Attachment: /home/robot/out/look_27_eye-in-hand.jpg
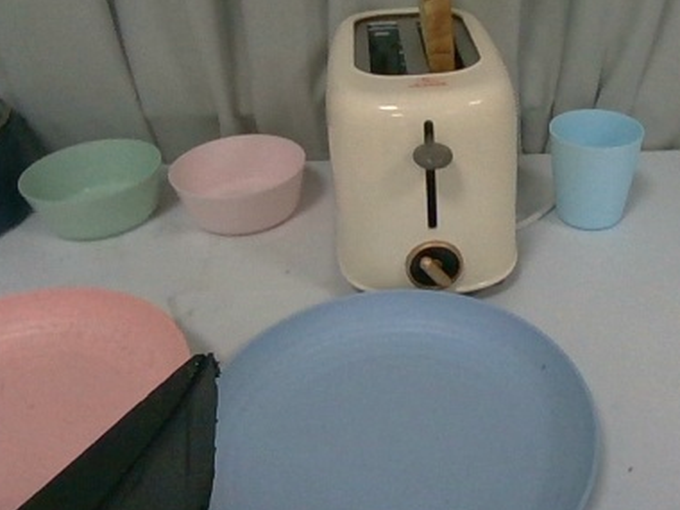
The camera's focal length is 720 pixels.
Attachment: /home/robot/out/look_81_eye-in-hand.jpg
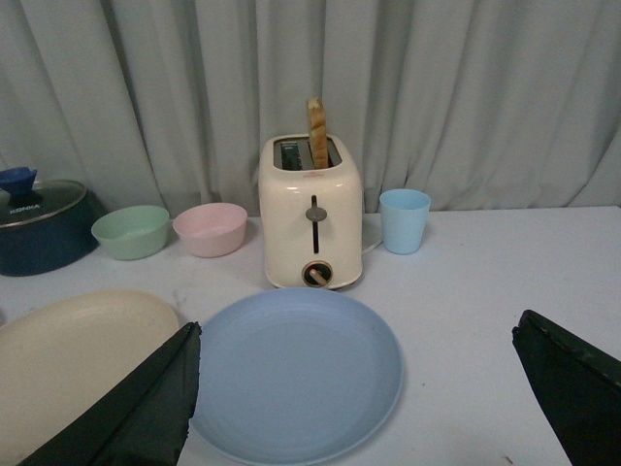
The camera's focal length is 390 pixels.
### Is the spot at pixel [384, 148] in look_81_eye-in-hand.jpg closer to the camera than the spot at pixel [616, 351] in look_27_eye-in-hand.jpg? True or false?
false

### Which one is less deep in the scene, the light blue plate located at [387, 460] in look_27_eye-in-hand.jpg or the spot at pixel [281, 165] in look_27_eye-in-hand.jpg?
the light blue plate located at [387, 460] in look_27_eye-in-hand.jpg

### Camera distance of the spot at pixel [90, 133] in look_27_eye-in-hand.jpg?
73.1 centimetres

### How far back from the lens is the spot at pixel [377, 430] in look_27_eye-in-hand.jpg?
43.6 centimetres

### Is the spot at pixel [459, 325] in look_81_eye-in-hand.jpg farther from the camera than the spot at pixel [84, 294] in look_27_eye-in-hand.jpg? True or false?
false

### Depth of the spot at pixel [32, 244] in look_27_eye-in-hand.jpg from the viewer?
66.0 centimetres

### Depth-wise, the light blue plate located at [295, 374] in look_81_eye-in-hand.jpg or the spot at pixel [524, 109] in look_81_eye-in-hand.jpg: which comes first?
the light blue plate located at [295, 374] in look_81_eye-in-hand.jpg

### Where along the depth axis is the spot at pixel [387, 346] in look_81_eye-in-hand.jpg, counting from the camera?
42.9 centimetres

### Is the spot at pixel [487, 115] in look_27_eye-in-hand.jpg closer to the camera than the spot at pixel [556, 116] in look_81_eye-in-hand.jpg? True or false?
true

